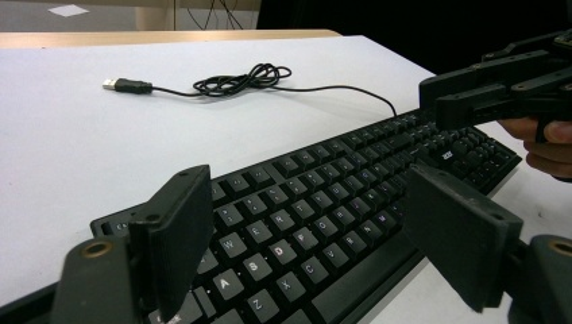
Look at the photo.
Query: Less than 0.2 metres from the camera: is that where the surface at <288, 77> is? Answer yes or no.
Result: no
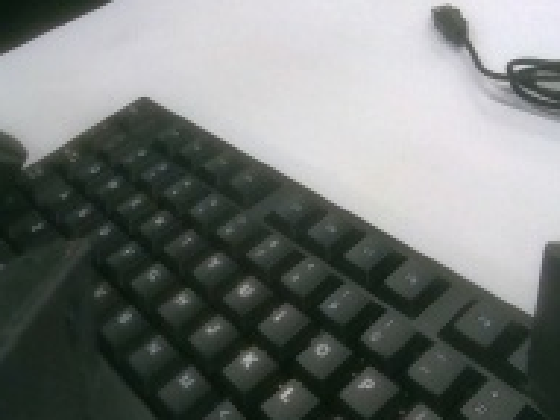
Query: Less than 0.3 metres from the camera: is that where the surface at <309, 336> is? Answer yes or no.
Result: yes
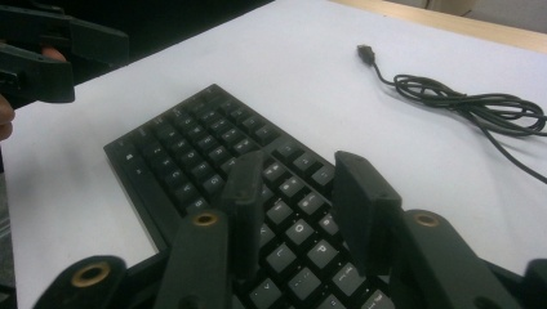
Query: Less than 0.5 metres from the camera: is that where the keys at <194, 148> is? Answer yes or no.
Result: yes
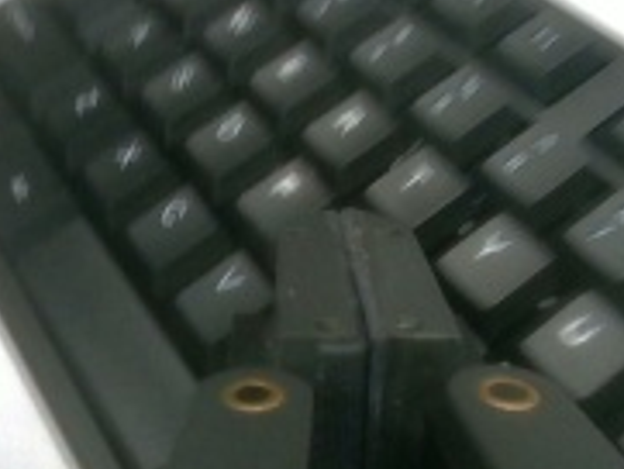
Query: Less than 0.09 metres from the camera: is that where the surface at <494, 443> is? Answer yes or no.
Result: yes
